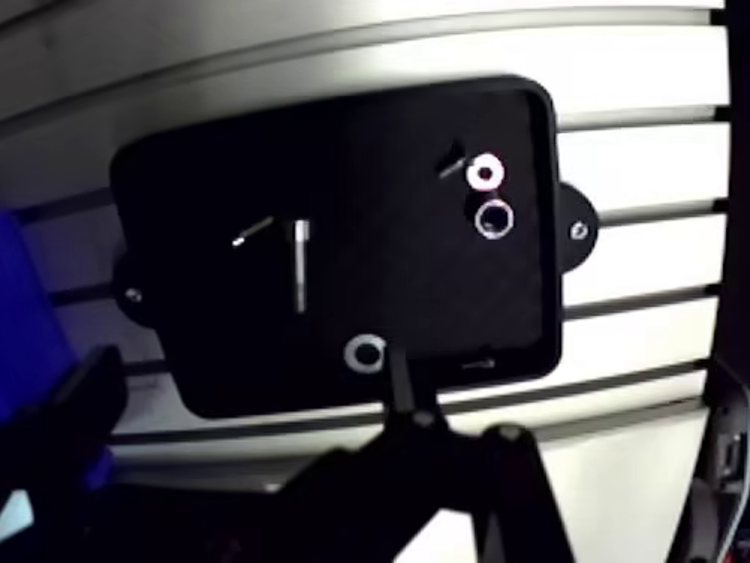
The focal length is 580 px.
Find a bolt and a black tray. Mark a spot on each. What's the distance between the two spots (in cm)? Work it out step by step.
Bolt: pixel (580, 229), depth ≈ 25.6 cm
Black tray: pixel (334, 160), depth ≈ 25.3 cm
Difference in the image plane ≈ 12.0 cm
Depth difference = 25.6 - 25.3 = 0.3 cm
Straight-line distance = √(difference in the image plane² + depth difference²) = √(12.0² + 0.3²) = 12.0 cm
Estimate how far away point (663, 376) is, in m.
0.307
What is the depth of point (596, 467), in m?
0.324
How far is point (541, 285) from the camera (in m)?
0.277
